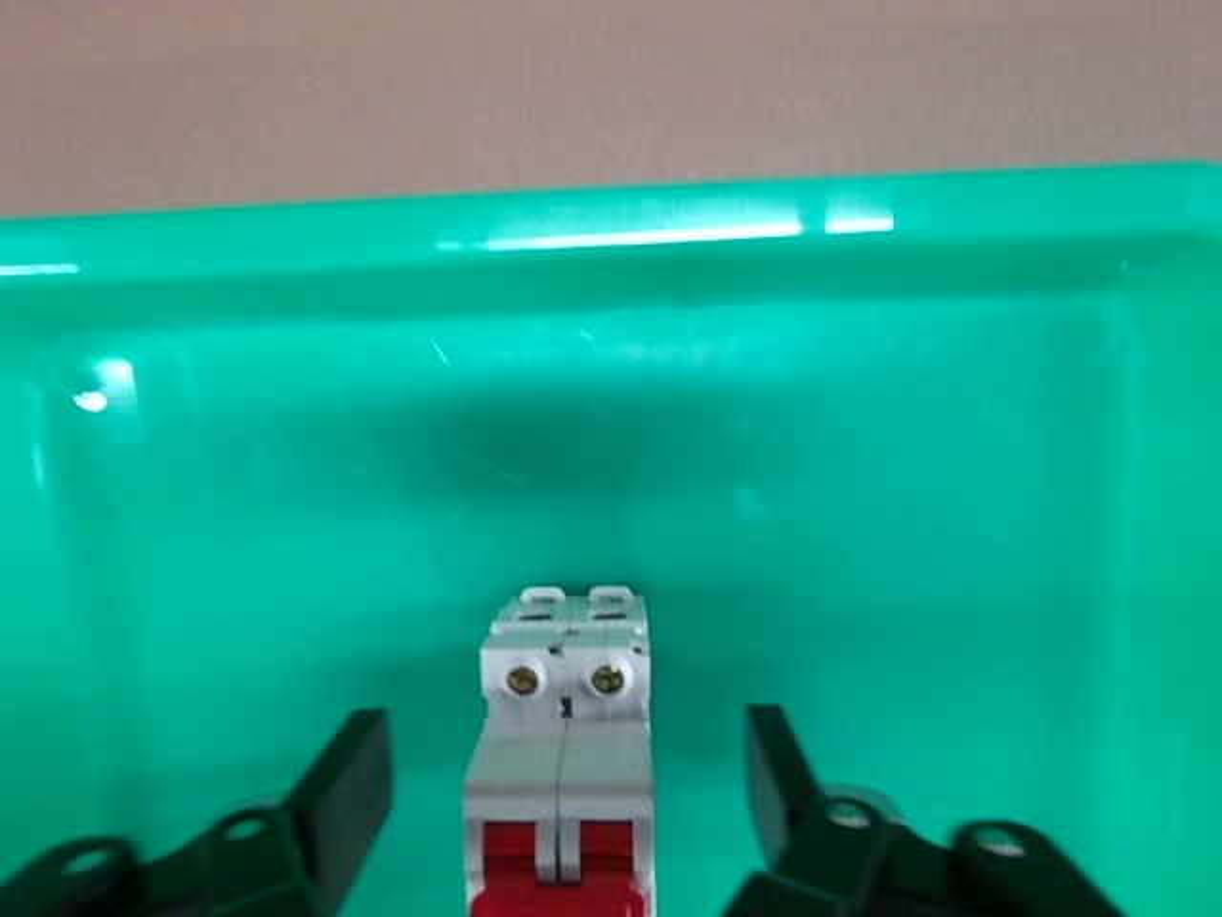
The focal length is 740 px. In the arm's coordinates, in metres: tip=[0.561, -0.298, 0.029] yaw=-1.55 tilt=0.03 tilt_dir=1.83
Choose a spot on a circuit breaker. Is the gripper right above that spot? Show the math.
Circuit breaker: pixel (568, 755)
Going straight down, the gripper lands at: (566, 730)
Error right in the picture ≈ 0.002 m
Error up in the picture ≈ 0.005 m (as if seen from straight overhead; perspective puts the point's pixel below the landing spot)
Picture right, in the arm's axes = (cos(yaw), sin(yaw)) = (cos(-1.55), sin(-1.55)) = (0.021, -1.000)
Picture up, in the arm's axes = (-sin(yaw), cos(yaw)) = (1.000, 0.021)
Move = error right · picture right + error up · picture up = 0.002 · (0.021, -1.000) + 0.005 · (1.000, 0.021) = (0.005, -0.002) m
Goal = tip + move = (0.561, -0.298) + (0.005, -0.002) = (0.566, -0.300) m
Length of the move = √(0.005² + (-0.002)²) = 0.005 m
Lined up (within 0.02 m)? 0.005 < 0.02, so yes
